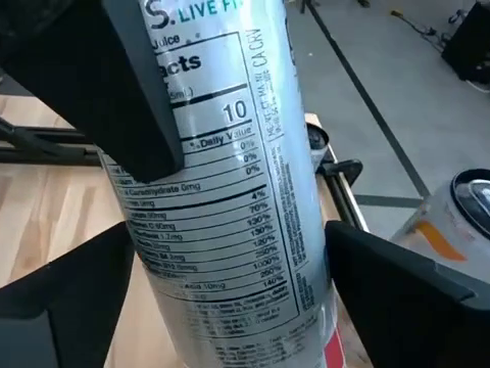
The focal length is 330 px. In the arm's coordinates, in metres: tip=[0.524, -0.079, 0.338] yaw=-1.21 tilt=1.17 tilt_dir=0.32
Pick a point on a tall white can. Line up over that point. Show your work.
Tall white can: pixel (224, 219)
Where the gripper would land: (236, 237)
Gap right in the image ≈ -0.009 m
Gap up in the image ≈ -0.017 m, ignoring height (the point only appears above the landing spot because of the viewpoint)
Image right, in the arm's axes = (cos(yaw), sin(yaw)) = (cos(-1.21), sin(-1.21)) = (0.353, -0.936)
Image up, in the arm's axes = (-sin(yaw), cos(yaw)) = (0.936, 0.353)
Move = gap right × image right + gap up × image up = -0.009 × (0.353, -0.936) + (-0.017) × (0.936, 0.353) = (-0.019, 0.002) m
Goal = tip + move = (0.524, -0.079) + (-0.019, 0.002) = (0.505, -0.077) m
Distance to move = √((-0.019)² + 0.002²) = 0.019 m
Lined up to begin with (within 0.02 m)? 0.019 < 0.02, so yes
